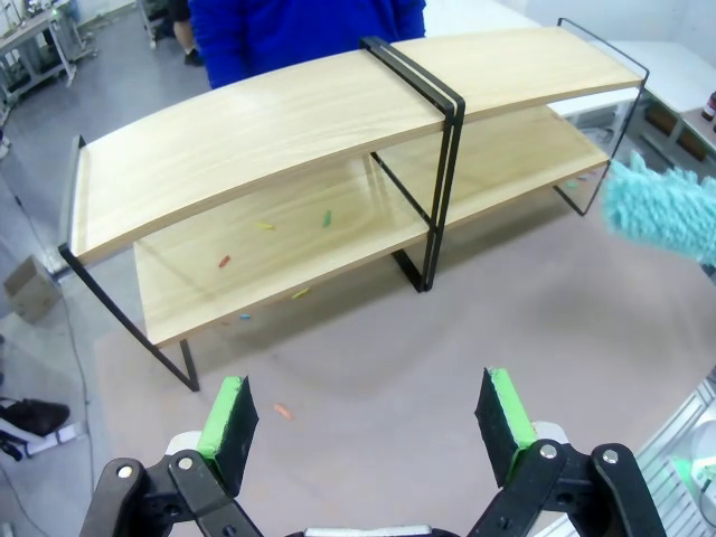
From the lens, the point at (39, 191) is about 200.1 centimetres away.
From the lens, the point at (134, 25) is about 355.1 centimetres away.
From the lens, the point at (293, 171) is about 36.8 centimetres away.
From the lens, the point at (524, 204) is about 78.2 centimetres away.
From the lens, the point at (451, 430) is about 55.0 centimetres away.
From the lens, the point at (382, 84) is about 43.7 centimetres away.
